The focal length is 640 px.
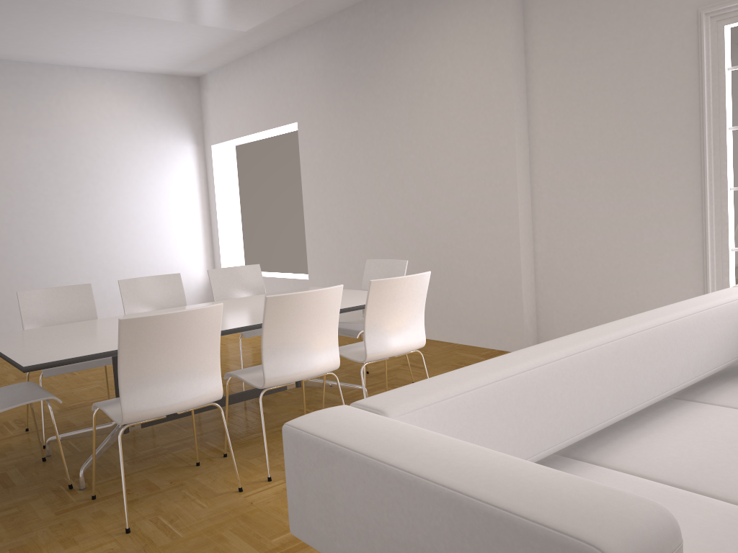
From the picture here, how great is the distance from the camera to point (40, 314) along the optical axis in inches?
169

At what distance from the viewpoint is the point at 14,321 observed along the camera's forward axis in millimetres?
8121

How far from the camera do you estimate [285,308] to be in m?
3.16

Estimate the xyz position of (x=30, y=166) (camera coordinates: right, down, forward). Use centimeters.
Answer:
(-435, -124, 821)

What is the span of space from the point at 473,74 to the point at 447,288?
6.48 feet

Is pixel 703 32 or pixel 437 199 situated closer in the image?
pixel 703 32

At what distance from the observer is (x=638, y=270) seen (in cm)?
483

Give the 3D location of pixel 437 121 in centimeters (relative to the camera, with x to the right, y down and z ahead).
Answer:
(64, -134, 601)

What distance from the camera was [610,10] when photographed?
4.80m

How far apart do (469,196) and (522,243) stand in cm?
69

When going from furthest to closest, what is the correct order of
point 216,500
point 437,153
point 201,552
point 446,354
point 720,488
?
point 437,153 → point 446,354 → point 216,500 → point 201,552 → point 720,488

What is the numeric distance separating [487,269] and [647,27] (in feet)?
7.50

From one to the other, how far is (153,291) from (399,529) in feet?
13.3

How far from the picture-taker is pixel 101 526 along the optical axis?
2.80 m

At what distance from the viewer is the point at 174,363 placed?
9.35ft

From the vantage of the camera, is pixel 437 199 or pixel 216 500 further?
pixel 437 199

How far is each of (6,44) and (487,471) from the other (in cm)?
818

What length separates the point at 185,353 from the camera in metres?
2.87

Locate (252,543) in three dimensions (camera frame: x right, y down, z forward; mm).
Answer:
(-469, 1130, 2576)

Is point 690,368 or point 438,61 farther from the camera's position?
point 438,61

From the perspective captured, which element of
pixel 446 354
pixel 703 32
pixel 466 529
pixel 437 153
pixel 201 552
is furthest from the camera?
pixel 437 153

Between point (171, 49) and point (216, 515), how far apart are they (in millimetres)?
6672

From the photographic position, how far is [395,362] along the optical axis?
18.0ft
